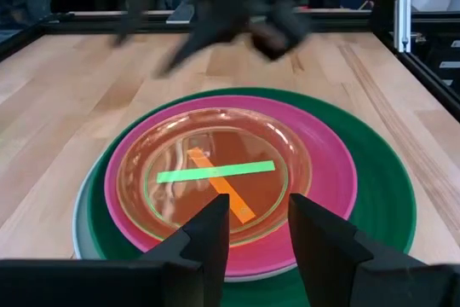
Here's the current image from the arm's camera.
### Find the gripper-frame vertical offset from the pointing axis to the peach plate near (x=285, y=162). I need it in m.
down 0.029 meters

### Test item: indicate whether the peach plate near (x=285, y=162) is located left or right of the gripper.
right

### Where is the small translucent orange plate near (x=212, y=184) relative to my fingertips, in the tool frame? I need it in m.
left 0.027 meters; down 0.043 meters; forward 0.108 meters

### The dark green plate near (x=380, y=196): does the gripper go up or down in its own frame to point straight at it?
down

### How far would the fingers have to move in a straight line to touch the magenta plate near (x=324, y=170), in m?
0.123 meters

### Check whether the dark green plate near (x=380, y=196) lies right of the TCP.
yes

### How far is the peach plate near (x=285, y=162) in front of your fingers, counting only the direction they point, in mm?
121 millimeters

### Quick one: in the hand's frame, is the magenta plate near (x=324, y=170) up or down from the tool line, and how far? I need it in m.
down 0.029 meters

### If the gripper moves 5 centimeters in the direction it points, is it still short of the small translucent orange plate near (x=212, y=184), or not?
yes

